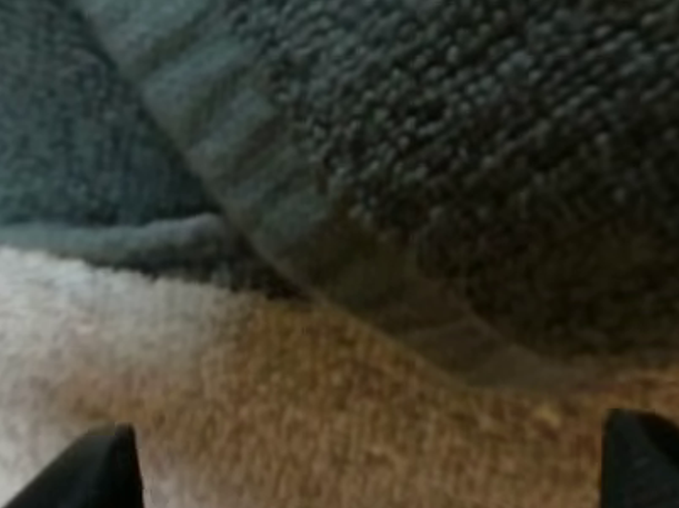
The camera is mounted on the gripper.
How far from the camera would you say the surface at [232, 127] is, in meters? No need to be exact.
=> 0.13 meters
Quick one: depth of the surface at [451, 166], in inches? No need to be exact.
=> 5 inches
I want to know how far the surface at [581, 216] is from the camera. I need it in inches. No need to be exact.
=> 5 inches
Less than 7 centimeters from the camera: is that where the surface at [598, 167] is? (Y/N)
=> N
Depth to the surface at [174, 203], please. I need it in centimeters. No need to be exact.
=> 16 centimeters
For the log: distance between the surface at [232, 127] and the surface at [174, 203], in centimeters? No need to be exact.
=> 3 centimeters
